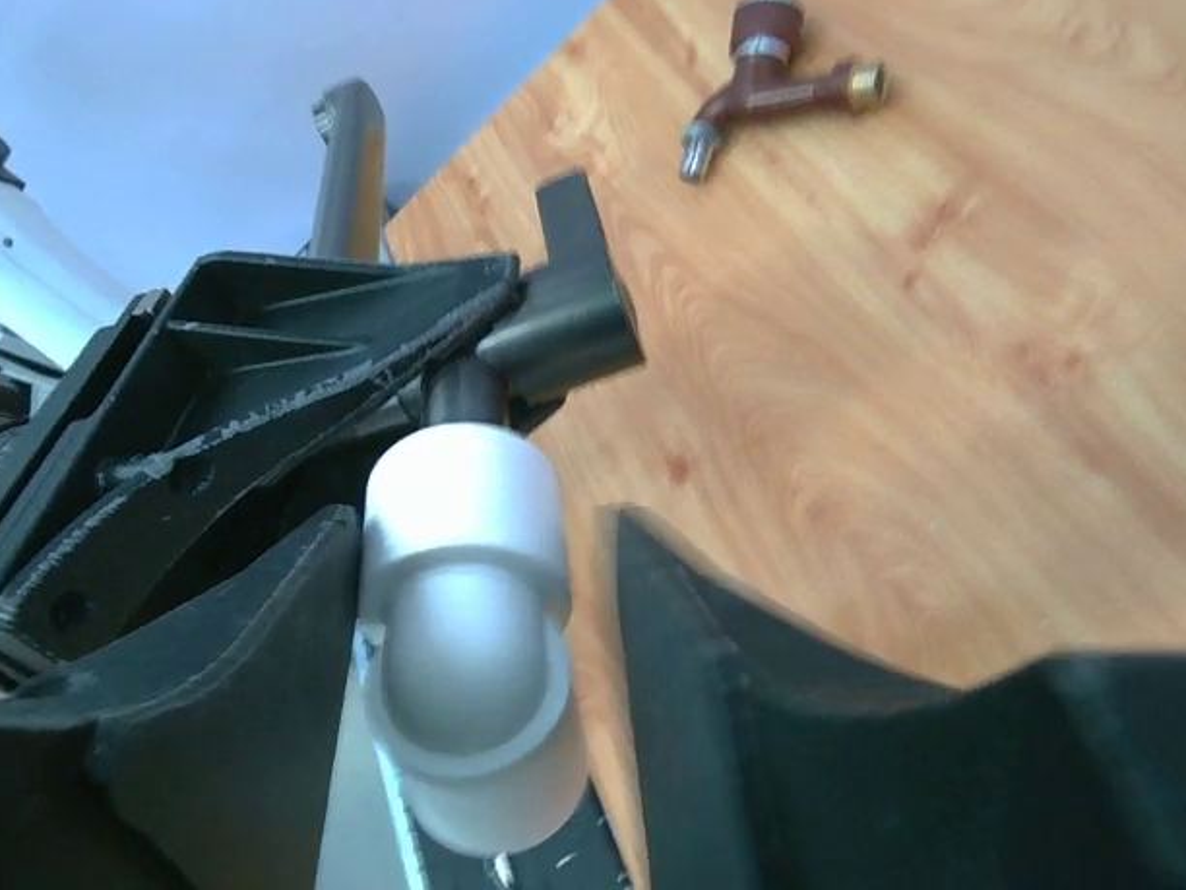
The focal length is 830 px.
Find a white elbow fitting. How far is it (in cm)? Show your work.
Pixel: (464, 580)
Edges: (381, 648), (562, 631)
Apparent span = √((562 - 381)² + (648 - 631)²) = 182 px
Actual span ≈ 2.9 cm
Distance from the camera = focal length × actual span / apparent span = 830 × 2.9 / 182 = 13.2 cm
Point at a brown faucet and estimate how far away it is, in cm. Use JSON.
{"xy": [760, 95], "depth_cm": 45.1}
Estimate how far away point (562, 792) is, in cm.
13.8
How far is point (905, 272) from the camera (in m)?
0.389
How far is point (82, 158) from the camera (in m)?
0.626
